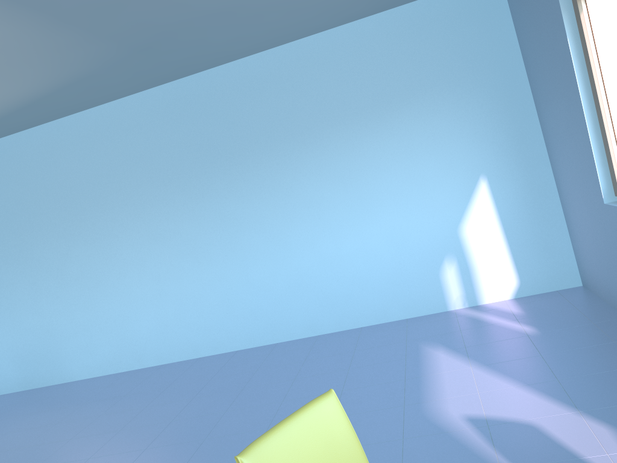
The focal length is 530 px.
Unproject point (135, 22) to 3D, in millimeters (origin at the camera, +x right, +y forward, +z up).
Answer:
(-1062, 3286, 1288)

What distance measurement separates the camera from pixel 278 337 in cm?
473

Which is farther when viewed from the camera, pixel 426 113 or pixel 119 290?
pixel 119 290

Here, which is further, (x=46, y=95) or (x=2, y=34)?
(x=46, y=95)

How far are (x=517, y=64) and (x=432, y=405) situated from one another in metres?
2.81

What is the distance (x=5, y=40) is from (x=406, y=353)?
3116 millimetres

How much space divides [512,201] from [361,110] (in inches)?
55.5

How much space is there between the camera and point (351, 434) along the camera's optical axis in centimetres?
139

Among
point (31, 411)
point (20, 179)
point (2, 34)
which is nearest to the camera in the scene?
point (2, 34)

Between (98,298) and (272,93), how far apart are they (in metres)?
2.55

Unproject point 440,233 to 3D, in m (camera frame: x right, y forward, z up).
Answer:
(1.06, 4.30, -0.02)

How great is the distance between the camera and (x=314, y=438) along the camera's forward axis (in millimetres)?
1325

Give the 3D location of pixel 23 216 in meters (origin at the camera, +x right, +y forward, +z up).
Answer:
(-2.78, 5.21, 0.14)

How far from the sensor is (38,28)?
3.01 m

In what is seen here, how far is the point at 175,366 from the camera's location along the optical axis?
485 cm

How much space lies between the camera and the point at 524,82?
4.17 meters

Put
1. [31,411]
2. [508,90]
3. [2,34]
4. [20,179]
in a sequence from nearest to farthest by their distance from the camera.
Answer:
[2,34] < [508,90] < [31,411] < [20,179]

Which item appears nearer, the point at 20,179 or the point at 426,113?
the point at 426,113

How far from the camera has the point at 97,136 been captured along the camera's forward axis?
16.4 ft

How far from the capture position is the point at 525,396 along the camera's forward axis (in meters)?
2.58

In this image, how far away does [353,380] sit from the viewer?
11.1 feet

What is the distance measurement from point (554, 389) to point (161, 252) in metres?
3.48

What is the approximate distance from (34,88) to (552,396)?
4.00 m
